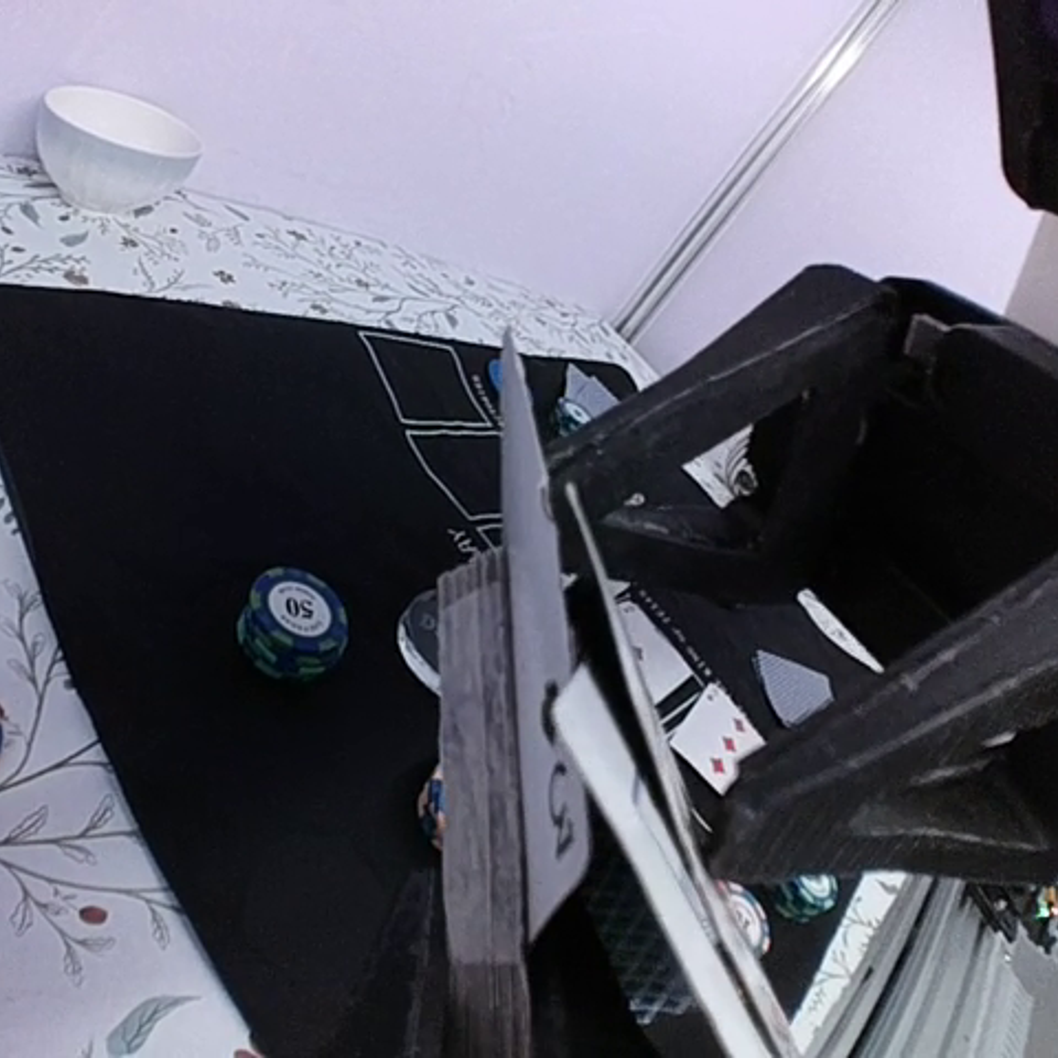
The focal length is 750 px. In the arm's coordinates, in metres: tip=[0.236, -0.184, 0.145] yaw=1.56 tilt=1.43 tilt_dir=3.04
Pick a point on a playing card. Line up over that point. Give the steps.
Playing card: pixel (717, 737)
Going straight down, the gripper lands at: (208, 1056)
Offset right in the image ≈ 0.243 m
Offset up in the image ≈ 0.214 m
Image right, in the arm's axes = (cos(yaw), sin(yaw)) = (cos(1.56), sin(1.56)) = (0.011, 1.000)
Image up, in the arm's axes = (-sin(yaw), cos(yaw)) = (-1.000, 0.011)
Move = offset right · image right + offset up · image up = 0.243 · (0.011, 1.000) + 0.214 · (-1.000, 0.011) = (-0.211, 0.245) m
Target = tip + move = (0.236, -0.184) + (-0.211, 0.245) = (0.025, 0.061) m
Length of the move = √((-0.211)² + 0.245²) = 0.323 m
Lined up already (within 0.02 m)? 0.323 ≥ 0.02, so no
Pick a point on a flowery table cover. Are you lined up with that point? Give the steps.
Flowery table cover: pixel (71, 957)
Going straight down, the gripper lands at: (208, 1056)
Offset right in the image ≈ -0.043 m
Offset up in the image ≈ 0.016 m
Image right, in the arm's axes = (cos(yaw), sin(yaw)) = (cos(1.56), sin(1.56)) = (0.011, 1.000)
Image up, in the arm's axes = (-sin(yaw), cos(yaw)) = (-1.000, 0.011)
Move = offset right · image right + offset up · image up = -0.043 · (0.011, 1.000) + 0.016 · (-1.000, 0.011) = (-0.016, -0.043) m
Target = tip + move = (0.236, -0.184) + (-0.016, -0.043) = (0.220, -0.227) m
Length of the move = √((-0.016)² + (-0.043)²) = 0.046 m
Lined up (within 0.02 m)? 0.046 ≥ 0.02, so no
